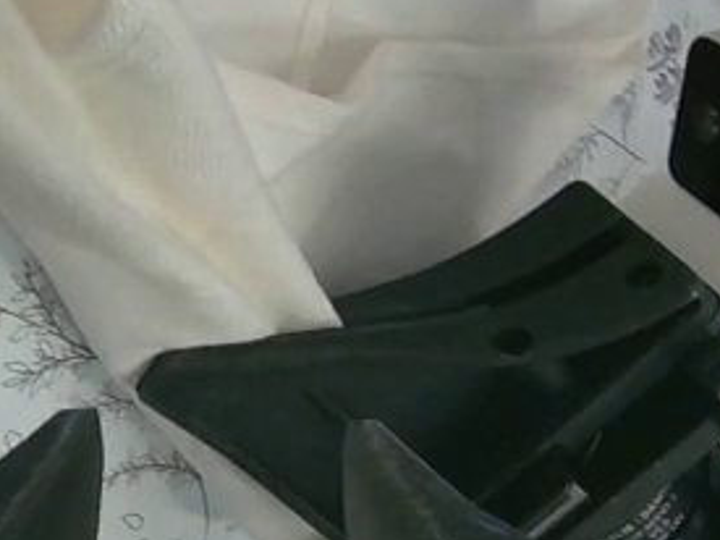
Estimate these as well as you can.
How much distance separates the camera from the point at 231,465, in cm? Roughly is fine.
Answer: roughly 23 centimeters
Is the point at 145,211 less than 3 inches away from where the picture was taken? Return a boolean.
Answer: false
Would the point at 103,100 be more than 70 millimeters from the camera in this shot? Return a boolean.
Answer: true
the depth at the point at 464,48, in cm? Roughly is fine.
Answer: roughly 28 centimeters
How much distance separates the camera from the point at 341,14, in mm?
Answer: roughly 240 millimeters
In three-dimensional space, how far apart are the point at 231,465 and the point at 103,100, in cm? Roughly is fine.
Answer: roughly 10 centimeters
